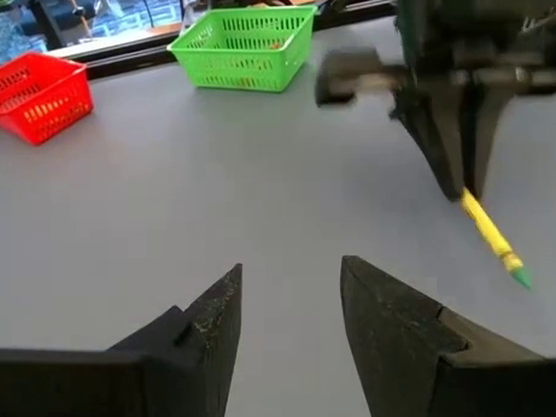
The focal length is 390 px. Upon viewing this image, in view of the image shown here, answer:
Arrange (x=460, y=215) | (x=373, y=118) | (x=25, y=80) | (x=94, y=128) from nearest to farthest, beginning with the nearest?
(x=460, y=215) < (x=373, y=118) < (x=94, y=128) < (x=25, y=80)

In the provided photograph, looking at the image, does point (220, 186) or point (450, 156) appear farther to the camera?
point (220, 186)

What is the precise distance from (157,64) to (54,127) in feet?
0.606

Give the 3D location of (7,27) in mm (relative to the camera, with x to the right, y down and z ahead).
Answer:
(-2026, -1364, 2746)

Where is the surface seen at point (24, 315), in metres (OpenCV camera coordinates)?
(-0.187, 0.079, 0.273)

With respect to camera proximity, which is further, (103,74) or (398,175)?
(103,74)

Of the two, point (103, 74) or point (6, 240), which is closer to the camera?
point (6, 240)

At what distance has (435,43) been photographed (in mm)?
254

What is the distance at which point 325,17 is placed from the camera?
1.802ft

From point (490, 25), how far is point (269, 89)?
0.255 metres

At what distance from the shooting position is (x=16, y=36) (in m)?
2.799

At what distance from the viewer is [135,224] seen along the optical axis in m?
0.326

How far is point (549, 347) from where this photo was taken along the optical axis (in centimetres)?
21.7

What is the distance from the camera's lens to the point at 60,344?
0.252 m

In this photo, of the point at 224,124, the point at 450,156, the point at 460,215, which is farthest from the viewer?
the point at 224,124

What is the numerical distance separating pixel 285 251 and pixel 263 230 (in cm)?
2.8

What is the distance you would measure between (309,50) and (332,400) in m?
0.420

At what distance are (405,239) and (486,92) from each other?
106mm

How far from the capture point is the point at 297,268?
27.3cm

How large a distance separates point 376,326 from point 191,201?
0.275m

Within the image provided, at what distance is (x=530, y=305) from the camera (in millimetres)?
234

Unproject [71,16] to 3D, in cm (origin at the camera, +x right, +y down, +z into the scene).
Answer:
(-112.8, -105.3, 203.4)

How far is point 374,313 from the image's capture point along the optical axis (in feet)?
0.266
